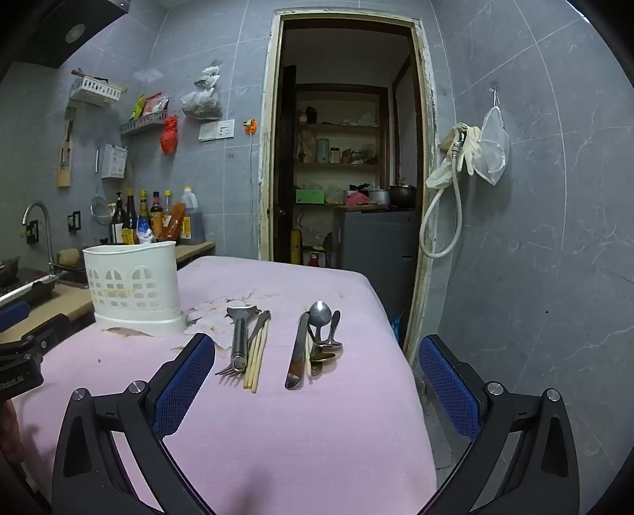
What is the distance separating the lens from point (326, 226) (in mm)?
2210

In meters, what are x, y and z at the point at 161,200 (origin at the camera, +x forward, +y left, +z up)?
(0.978, 0.737, 0.310)

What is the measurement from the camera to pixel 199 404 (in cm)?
18.7

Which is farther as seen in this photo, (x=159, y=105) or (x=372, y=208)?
(x=372, y=208)

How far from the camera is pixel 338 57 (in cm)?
165.2

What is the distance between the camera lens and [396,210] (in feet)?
4.409

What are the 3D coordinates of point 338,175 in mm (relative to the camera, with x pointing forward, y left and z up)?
(2197, -233, 841)

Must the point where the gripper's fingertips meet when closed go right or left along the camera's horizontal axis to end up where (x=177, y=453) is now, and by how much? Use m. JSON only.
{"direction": "left", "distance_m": 0.110}

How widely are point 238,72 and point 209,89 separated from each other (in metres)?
0.164

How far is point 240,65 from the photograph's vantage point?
0.812 meters

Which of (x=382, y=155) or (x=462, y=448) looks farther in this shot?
(x=382, y=155)

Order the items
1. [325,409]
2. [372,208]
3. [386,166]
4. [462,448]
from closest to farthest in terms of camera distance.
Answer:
[325,409]
[462,448]
[372,208]
[386,166]

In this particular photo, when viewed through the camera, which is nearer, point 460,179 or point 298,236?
point 460,179

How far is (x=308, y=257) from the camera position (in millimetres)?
2171

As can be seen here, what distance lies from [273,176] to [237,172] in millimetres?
161

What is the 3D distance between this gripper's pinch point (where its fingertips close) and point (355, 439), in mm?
117

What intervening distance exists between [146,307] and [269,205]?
796mm

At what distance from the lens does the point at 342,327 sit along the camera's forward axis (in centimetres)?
34.8

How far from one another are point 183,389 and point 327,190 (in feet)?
7.490

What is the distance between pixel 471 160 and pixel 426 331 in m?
0.811

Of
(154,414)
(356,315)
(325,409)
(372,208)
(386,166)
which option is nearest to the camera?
(154,414)

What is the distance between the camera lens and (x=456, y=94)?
0.757m

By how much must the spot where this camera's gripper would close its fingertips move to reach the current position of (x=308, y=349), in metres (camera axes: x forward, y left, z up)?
(0.150, 0.008, -0.065)

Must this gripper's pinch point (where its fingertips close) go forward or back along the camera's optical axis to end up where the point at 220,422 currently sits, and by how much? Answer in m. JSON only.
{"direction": "forward", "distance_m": 0.042}

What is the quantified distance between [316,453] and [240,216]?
3.214 ft

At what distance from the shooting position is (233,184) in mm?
967

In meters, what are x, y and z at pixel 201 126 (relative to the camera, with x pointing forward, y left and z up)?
(0.891, 0.513, 0.626)
